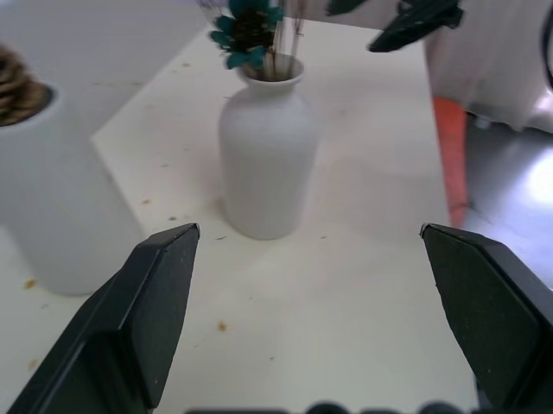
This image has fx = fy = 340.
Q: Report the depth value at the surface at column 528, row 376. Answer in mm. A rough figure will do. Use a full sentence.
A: The surface at column 528, row 376 sits 61 mm from the camera.
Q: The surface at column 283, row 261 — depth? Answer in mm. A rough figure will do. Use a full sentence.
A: In camera coordinates, the surface at column 283, row 261 has a depth of 295 mm.
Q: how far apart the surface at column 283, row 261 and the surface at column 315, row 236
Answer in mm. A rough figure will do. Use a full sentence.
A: The estimated distance from the surface at column 315, row 236 to the surface at column 283, row 261 is 41 mm.
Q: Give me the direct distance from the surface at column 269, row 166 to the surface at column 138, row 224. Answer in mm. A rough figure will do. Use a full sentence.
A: Measured point to point, the surface at column 269, row 166 and the surface at column 138, row 224 are 133 mm apart.
